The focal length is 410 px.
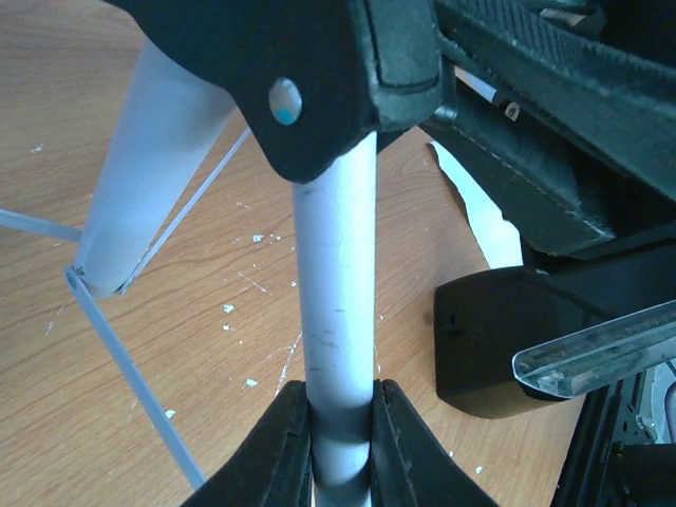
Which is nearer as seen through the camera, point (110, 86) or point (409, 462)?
point (409, 462)

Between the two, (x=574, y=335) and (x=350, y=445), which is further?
(x=574, y=335)

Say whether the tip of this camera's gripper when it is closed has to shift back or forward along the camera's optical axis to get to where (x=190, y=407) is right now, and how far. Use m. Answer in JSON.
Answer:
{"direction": "forward", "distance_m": 0.123}

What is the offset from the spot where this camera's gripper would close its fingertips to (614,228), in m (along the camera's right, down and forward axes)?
(0.068, -0.041, 0.006)

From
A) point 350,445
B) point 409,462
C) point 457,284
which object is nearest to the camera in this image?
point 409,462

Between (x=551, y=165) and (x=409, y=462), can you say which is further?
(x=551, y=165)

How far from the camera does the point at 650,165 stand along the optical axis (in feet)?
0.257

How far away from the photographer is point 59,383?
0.189m

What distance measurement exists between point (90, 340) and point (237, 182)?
141 millimetres

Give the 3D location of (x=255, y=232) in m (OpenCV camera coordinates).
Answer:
(-0.055, -0.015, 0.286)

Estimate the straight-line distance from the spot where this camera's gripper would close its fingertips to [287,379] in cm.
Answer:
17.0

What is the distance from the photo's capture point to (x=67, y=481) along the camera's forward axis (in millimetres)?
177

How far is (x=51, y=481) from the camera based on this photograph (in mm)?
174

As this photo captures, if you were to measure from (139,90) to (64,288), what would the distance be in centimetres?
16.5

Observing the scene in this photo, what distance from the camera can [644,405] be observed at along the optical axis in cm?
52.2

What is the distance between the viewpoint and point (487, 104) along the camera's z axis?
0.295 feet

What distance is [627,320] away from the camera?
0.822 feet

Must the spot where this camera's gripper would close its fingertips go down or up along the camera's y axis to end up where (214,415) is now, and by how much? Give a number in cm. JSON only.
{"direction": "down", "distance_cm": 5.3}

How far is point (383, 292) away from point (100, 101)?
0.785 ft

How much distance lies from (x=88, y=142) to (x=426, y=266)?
11.07 inches

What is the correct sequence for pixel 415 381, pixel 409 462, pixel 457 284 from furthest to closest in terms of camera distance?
pixel 457 284 > pixel 415 381 > pixel 409 462

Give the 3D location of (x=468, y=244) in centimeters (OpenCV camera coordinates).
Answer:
(14.3, -1.1, 44.0)

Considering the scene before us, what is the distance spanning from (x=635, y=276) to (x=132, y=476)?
0.304 metres

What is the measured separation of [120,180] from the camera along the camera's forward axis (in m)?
0.096

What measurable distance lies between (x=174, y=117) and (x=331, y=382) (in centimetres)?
6.0

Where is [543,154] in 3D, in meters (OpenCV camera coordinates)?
(0.048, -0.023, 0.095)

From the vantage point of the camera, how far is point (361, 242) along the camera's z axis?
63 millimetres
